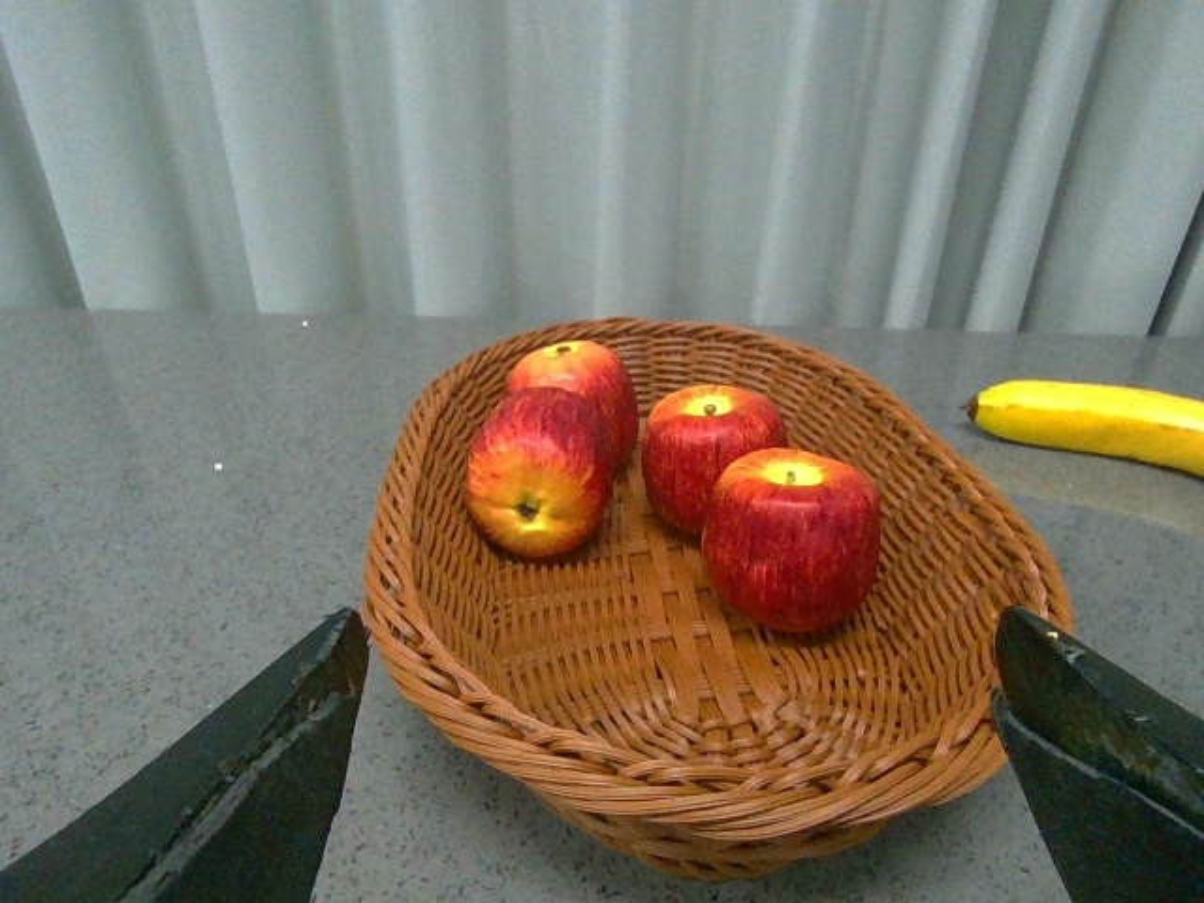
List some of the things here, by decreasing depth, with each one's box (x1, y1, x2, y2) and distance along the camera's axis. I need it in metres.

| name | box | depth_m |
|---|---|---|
| white curtain | [0, 0, 1204, 335] | 0.612 |
| yellow banana | [965, 380, 1204, 476] | 0.450 |
| red apple | [506, 341, 640, 465] | 0.375 |
| red apple | [642, 384, 786, 534] | 0.329 |
| red apple | [465, 386, 615, 557] | 0.311 |
| red apple | [702, 448, 880, 632] | 0.273 |
| brown wicker basket | [363, 318, 1072, 879] | 0.259 |

